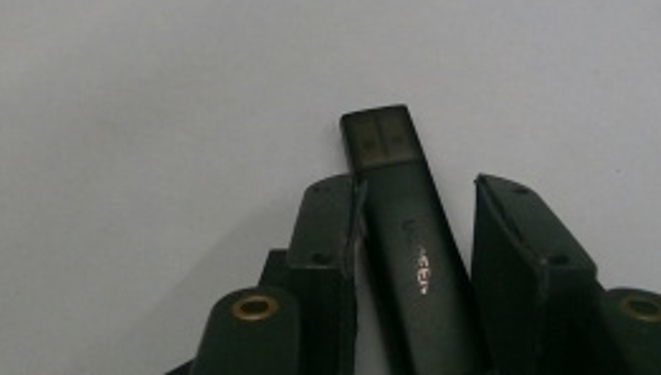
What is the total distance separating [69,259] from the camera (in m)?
0.114

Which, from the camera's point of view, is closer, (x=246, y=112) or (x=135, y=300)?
(x=135, y=300)

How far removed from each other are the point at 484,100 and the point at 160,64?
0.081m

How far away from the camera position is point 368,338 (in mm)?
105

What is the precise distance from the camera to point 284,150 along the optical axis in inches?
5.00

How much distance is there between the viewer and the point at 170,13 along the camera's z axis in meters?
0.148

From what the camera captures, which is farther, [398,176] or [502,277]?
[398,176]

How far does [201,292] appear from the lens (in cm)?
11.0

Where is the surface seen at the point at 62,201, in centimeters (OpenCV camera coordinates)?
(-5.7, 0.3, 12.1)

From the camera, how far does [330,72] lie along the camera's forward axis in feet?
0.455

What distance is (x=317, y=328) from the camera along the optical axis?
0.073 metres

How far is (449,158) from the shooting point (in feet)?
0.413

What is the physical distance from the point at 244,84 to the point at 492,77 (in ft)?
0.204

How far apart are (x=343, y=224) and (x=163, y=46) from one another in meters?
0.085

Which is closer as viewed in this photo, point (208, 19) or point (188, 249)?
point (188, 249)

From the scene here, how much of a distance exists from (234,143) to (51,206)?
41 millimetres

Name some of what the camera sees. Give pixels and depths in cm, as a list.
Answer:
- black USB stick (416, 267): 9.1 cm

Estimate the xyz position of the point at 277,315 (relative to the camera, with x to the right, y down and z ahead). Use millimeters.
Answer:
(-6, 15, 67)
